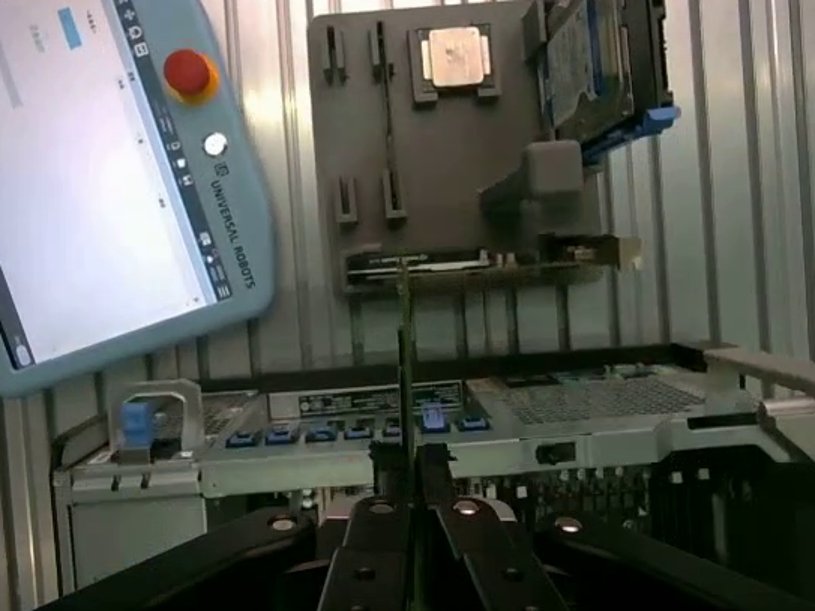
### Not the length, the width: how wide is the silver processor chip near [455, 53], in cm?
Around 5.0 centimetres, I'd say.

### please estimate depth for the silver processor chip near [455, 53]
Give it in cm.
I'd estimate 43.3 centimetres.

